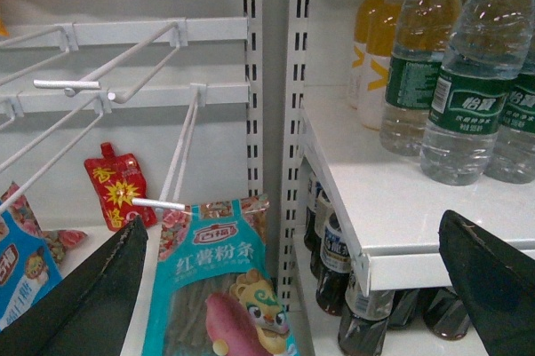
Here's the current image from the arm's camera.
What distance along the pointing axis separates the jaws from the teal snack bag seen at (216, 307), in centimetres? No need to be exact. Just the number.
22

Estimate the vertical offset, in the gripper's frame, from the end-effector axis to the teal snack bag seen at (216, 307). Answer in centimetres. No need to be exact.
34 down

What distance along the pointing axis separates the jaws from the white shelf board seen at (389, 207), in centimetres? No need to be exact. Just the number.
20

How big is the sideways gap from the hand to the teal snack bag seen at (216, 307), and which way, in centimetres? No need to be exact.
6 to the left

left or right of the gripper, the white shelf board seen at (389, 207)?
right

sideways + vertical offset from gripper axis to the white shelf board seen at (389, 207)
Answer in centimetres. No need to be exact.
12 to the right, 15 down

